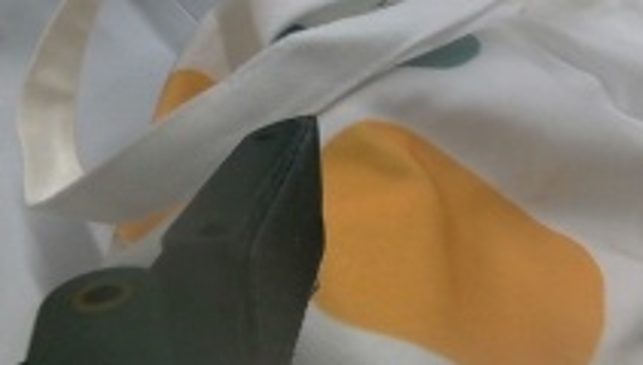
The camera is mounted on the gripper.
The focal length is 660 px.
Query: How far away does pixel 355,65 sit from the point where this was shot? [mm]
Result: 201 mm
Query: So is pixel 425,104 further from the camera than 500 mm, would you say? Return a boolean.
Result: false
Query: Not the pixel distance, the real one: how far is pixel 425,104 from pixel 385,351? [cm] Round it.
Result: 8 cm
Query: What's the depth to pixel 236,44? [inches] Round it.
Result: 11 in
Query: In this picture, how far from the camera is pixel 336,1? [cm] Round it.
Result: 26 cm
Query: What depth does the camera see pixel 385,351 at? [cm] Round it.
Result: 16 cm
